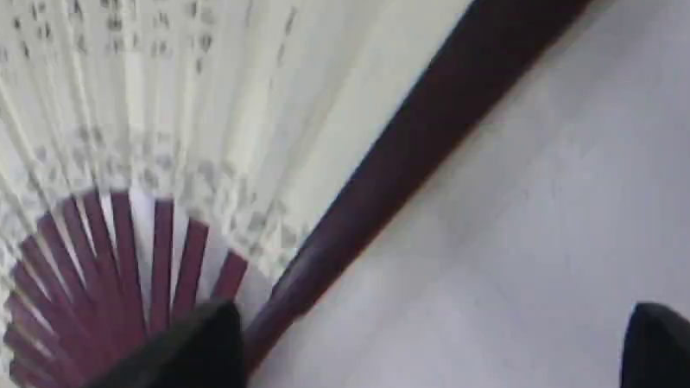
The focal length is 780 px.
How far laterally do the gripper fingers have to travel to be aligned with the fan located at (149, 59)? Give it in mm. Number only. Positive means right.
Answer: -93
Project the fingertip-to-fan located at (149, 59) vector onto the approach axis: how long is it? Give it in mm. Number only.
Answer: 157
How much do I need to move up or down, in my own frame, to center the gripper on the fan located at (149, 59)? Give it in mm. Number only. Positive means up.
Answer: 15
